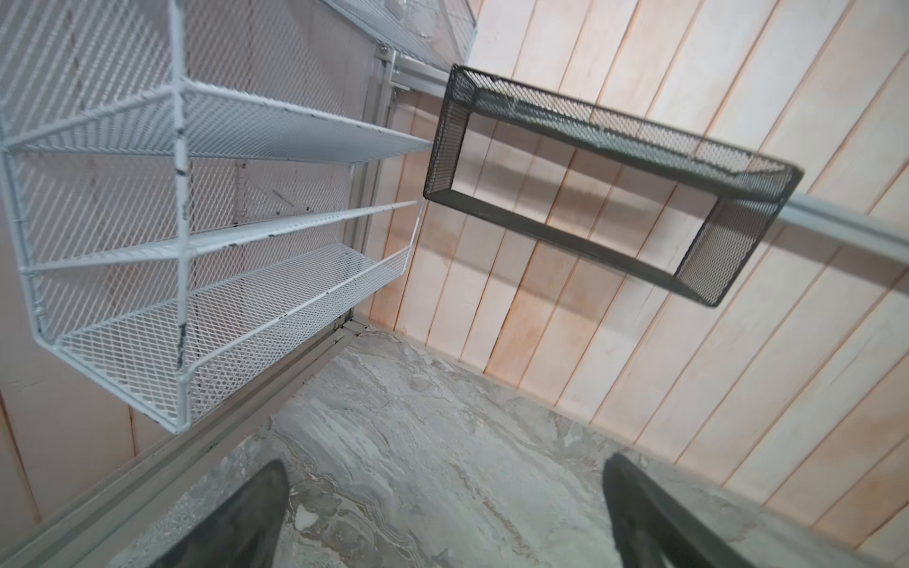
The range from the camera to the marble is 13.8 inches.
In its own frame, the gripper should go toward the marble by 0.2 inches left and 9.5 inches down.
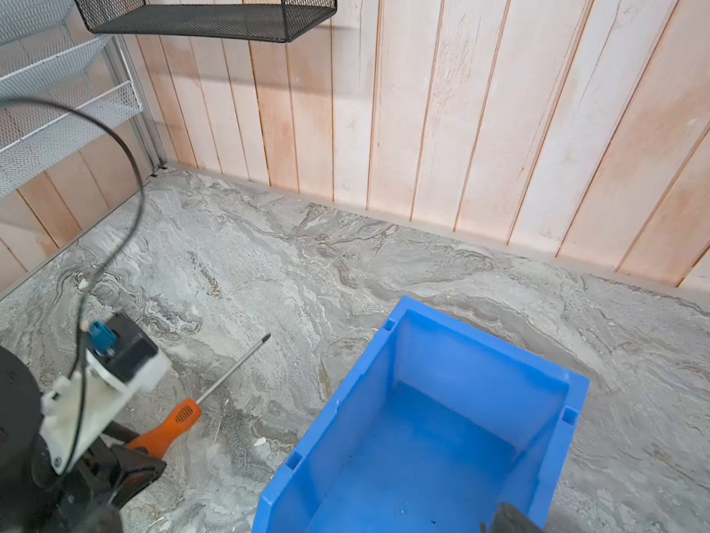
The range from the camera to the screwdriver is 13.1 inches.
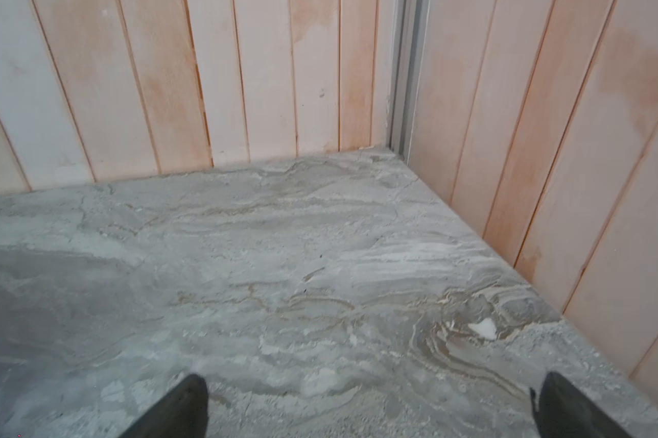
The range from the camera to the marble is 11.5 inches.
